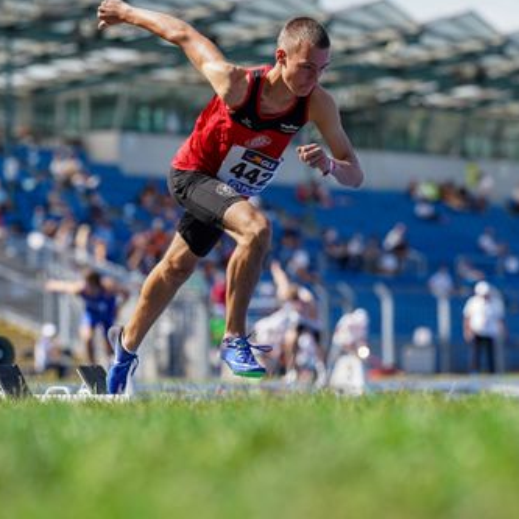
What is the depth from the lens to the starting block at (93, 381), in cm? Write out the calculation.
Edges: (93, 364), (93, 394)
True size across the line of sight ≈ 19.5 cm
Size in pixels = 394 - 364 = 30 px
Focal length ≈ 1680 px
Distance = focal length · true size / size in pixels = 1680 · 19.5 / 30 = 1092.0 cm
